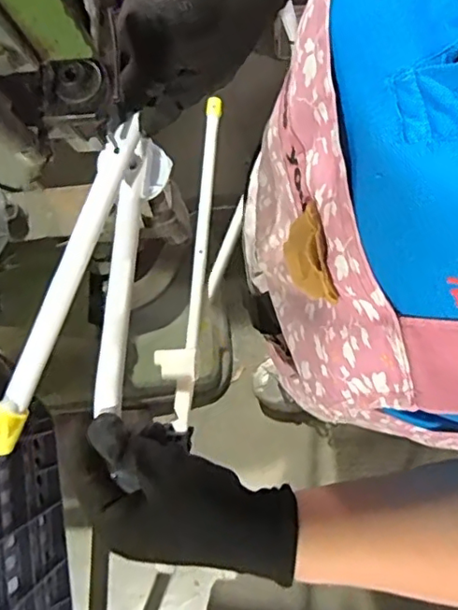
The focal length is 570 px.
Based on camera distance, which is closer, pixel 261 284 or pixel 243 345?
pixel 261 284

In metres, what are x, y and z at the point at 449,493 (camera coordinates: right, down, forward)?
(0.133, 0.111, 0.358)

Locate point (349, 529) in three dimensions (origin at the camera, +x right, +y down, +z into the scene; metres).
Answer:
(0.073, 0.130, 0.364)

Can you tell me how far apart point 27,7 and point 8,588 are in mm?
585

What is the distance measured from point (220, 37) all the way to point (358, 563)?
0.320 meters

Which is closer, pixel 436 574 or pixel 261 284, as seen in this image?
pixel 436 574

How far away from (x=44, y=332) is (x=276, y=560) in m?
0.202

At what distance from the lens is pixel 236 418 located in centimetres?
138.8

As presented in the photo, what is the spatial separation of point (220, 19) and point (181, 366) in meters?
0.357

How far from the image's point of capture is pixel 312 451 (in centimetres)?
137.4

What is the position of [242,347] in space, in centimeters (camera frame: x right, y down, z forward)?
(3.6, 9.3, 140.0)

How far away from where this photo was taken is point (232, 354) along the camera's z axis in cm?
139.8

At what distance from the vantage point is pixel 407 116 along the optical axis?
0.201m

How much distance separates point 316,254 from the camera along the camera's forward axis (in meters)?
0.265

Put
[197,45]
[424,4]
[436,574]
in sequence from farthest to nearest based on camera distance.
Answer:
[436,574] → [197,45] → [424,4]

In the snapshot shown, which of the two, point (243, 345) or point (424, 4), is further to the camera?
point (243, 345)

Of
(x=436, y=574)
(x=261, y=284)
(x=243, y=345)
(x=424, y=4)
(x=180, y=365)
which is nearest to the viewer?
(x=424, y=4)

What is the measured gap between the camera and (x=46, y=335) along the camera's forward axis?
0.399 metres

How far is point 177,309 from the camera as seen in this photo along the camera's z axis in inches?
53.51

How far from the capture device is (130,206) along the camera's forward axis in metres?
0.405

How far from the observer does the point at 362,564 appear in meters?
0.360

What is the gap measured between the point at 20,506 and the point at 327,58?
57.3 centimetres

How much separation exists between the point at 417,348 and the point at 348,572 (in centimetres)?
20.1
